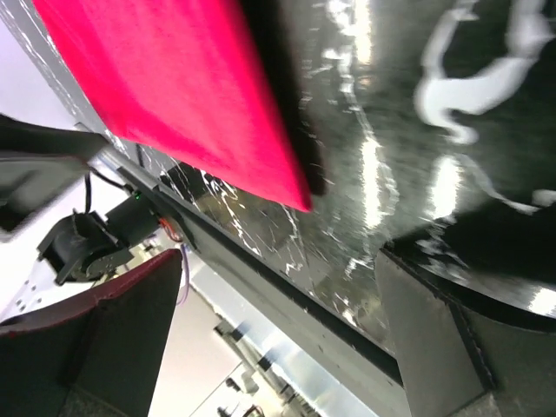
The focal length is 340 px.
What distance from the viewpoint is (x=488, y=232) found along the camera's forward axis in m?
0.101

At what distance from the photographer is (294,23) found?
0.341 feet

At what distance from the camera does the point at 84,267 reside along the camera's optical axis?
0.430 m

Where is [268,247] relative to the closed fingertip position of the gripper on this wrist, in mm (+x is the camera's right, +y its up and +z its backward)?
(-8, -7, -112)

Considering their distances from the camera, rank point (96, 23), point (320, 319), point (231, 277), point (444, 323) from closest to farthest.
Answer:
point (444, 323), point (96, 23), point (320, 319), point (231, 277)

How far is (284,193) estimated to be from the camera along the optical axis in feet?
0.523

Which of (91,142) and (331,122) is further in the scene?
(91,142)

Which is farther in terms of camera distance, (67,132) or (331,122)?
(67,132)

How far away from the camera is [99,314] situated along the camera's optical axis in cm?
8.2

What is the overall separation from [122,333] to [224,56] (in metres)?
0.095

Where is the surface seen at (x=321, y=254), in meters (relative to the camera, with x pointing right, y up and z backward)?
(0.023, -0.025, -0.198)

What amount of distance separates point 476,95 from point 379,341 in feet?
0.593

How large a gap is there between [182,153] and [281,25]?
13.2 centimetres

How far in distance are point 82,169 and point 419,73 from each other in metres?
0.257

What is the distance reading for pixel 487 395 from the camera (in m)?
0.070

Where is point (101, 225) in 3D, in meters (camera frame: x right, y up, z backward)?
(-0.245, -0.018, -0.459)

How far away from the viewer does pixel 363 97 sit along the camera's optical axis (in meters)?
0.103

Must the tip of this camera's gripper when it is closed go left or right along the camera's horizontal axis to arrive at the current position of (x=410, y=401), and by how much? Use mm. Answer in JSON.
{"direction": "right", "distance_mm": 44}

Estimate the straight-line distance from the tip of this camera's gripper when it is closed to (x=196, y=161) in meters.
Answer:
0.096

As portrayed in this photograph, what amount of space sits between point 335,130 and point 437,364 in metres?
0.080

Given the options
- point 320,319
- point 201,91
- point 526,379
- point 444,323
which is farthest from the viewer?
point 320,319

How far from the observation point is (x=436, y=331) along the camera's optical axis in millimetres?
91

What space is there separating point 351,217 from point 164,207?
1.174 ft

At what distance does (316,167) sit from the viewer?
0.476 ft

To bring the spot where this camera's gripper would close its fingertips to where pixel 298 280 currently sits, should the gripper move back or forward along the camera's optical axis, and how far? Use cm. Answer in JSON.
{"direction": "forward", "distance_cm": 10.9}

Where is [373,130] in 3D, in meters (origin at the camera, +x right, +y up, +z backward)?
(0.029, 0.026, -0.109)

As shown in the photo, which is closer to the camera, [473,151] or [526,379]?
[526,379]
